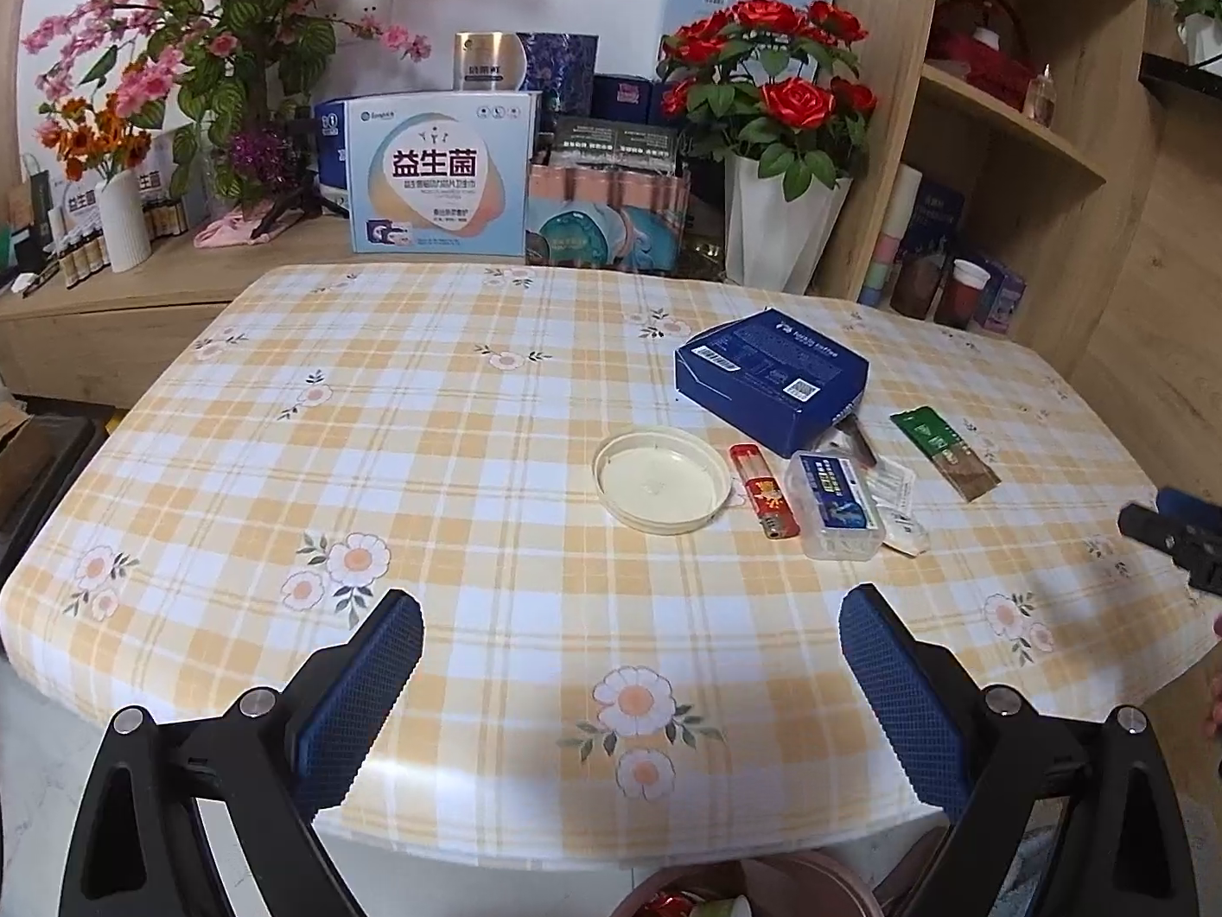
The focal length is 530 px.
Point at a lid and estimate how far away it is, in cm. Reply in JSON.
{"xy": [662, 479], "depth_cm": 36.0}
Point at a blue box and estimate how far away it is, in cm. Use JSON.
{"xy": [767, 374], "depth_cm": 41.4}
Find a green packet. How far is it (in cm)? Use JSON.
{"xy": [931, 432], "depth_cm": 43.8}
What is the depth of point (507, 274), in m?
0.59
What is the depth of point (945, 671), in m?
0.07
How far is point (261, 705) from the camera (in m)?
0.06
